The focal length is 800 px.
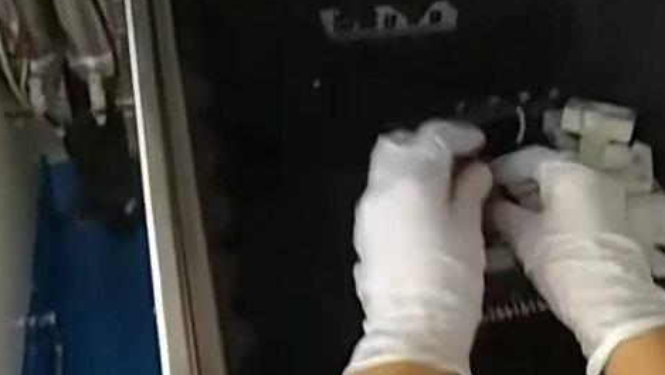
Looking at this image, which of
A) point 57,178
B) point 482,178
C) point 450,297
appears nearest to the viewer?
point 450,297

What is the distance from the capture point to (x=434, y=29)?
647 mm

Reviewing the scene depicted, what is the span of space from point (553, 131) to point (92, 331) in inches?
14.76

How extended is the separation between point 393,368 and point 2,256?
279 mm

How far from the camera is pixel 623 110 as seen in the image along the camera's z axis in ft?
1.911

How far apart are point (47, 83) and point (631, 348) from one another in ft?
1.271

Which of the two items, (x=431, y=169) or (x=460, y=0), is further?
(x=460, y=0)

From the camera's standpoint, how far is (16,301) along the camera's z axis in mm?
510

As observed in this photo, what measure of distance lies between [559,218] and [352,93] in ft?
0.933

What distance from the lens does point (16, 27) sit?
477 millimetres

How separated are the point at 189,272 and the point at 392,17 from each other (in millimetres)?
323

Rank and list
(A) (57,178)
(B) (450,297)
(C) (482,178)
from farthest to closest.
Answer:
(A) (57,178)
(C) (482,178)
(B) (450,297)

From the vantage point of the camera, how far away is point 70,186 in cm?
66.6

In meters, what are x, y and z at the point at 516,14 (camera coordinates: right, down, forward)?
(0.148, -0.138, 0.635)

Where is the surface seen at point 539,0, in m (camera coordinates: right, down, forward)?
(0.164, -0.147, 0.626)

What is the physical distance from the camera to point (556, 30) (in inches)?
24.81

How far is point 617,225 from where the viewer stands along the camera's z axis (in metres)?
0.416

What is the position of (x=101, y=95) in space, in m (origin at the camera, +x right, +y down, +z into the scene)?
(-0.148, -0.059, 0.520)

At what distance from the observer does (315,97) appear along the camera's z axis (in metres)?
0.652

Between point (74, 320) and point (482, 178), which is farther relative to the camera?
point (74, 320)

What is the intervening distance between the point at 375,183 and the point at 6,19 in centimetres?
23.8

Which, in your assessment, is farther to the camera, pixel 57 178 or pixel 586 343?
pixel 57 178

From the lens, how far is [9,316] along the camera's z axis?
19.42 inches
